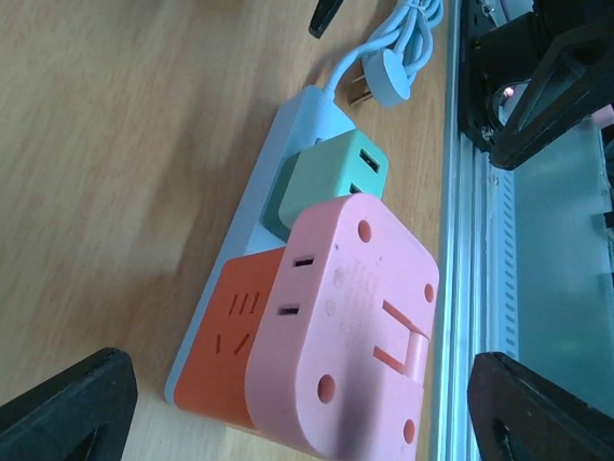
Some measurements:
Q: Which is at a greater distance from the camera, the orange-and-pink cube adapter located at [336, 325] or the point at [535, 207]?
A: point at [535, 207]
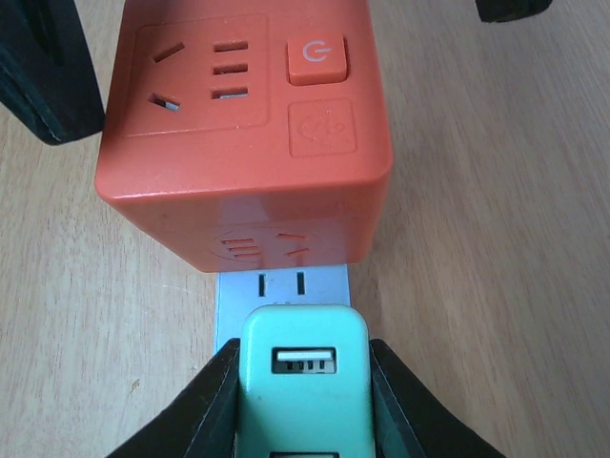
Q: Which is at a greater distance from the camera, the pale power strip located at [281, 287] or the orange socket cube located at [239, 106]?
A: pale power strip
